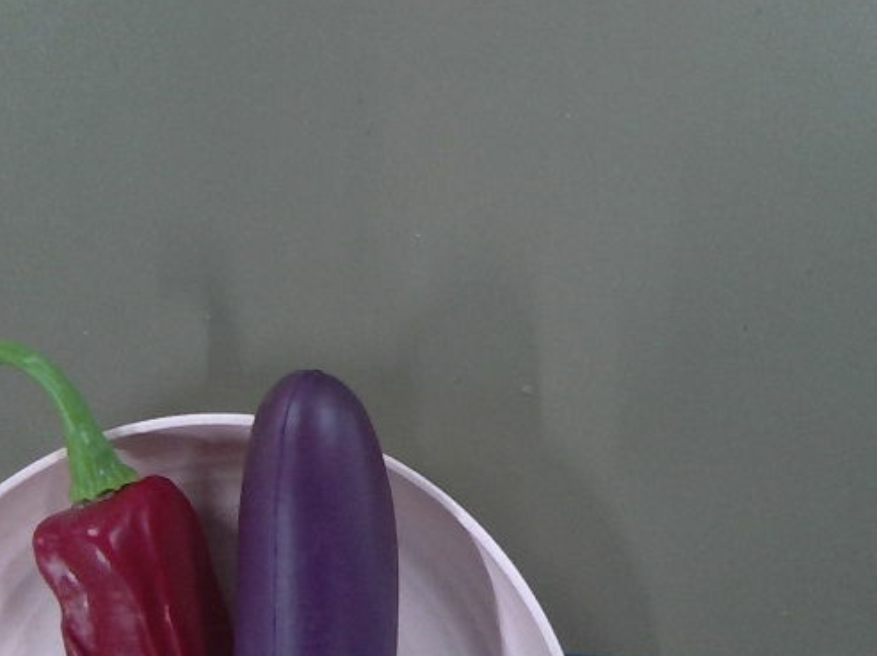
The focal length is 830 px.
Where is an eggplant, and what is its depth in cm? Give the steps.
Location: (319, 569)
Opposite edges: (237, 557), (397, 562)
Size in the image = √((397 − 237)² + (562 − 557)²) = 160 px
Actual size ≈ 3.9 cm
Depth = focal length × actual size ÷ size in the image = 830 × 3.9 ÷ 160 = 20.2 cm
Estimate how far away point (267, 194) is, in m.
0.258
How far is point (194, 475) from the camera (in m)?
0.241
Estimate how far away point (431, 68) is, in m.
0.259
